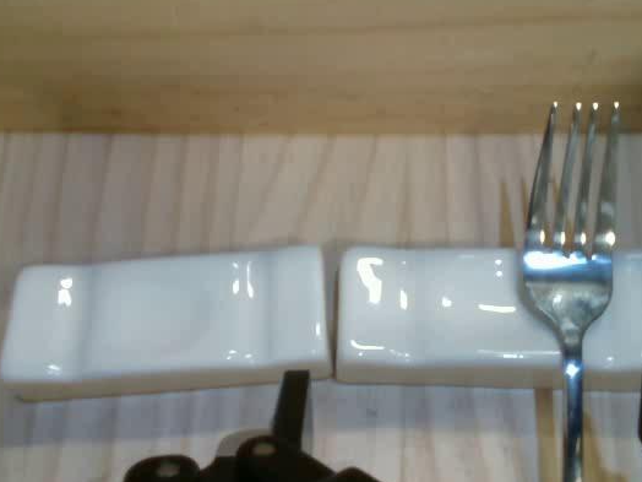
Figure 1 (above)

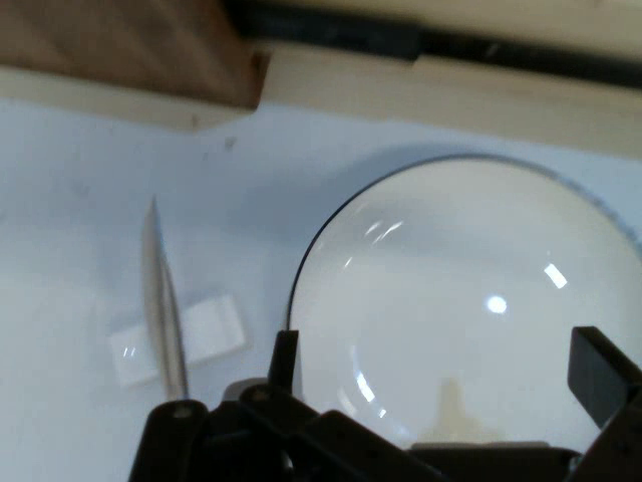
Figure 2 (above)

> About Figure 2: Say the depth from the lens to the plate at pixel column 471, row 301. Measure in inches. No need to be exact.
13 inches from the camera.
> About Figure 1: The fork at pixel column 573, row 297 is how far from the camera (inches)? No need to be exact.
It's about 9 inches away.
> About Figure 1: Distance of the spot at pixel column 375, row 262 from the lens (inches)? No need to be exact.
10 inches, roughly.
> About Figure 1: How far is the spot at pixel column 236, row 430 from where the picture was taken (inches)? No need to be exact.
Its depth is about 10 inches.
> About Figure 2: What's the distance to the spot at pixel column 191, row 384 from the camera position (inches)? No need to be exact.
It's about 13 inches away.
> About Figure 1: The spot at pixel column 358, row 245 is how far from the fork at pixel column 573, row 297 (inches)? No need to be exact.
About 3 inches apart.
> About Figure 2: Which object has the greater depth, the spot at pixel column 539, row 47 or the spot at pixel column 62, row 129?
That's the spot at pixel column 62, row 129.
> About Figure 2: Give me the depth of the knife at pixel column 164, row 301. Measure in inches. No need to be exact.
It's roughly 14 inches from the lens.
